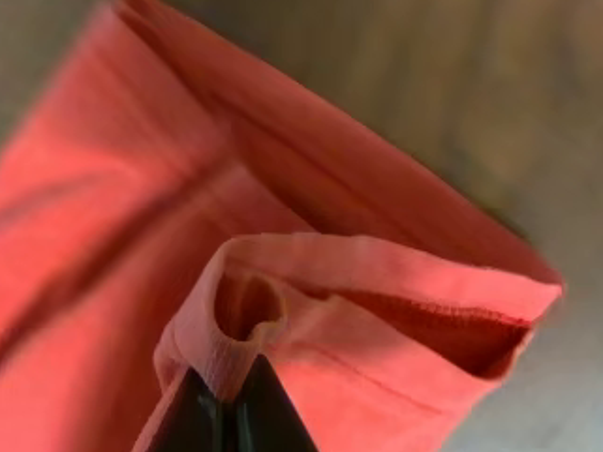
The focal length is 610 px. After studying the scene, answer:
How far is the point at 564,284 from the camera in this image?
18.4 centimetres

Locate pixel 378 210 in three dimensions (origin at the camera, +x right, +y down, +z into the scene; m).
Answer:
(0.022, -0.005, 0.187)

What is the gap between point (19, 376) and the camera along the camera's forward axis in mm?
219

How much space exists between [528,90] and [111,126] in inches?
5.16

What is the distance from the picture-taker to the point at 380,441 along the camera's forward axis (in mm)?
184

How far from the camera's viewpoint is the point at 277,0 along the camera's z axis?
0.638 ft

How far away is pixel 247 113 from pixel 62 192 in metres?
0.072

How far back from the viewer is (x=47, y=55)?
214 millimetres

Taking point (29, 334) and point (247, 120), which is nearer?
point (247, 120)

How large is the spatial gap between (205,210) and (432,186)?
0.071 m

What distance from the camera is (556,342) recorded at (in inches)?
7.32

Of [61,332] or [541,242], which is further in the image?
[61,332]

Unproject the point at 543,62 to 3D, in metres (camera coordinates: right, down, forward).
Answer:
(0.068, -0.047, 0.180)

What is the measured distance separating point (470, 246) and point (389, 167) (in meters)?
0.032

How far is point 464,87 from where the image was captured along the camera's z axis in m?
0.185

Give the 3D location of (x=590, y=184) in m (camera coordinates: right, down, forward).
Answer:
(0.080, -0.012, 0.181)

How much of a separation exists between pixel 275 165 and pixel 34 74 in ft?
0.334

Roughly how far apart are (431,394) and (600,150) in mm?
83

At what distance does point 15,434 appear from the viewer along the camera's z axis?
0.222 meters

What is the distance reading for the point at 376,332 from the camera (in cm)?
17.7

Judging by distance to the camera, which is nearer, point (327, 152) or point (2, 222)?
point (327, 152)
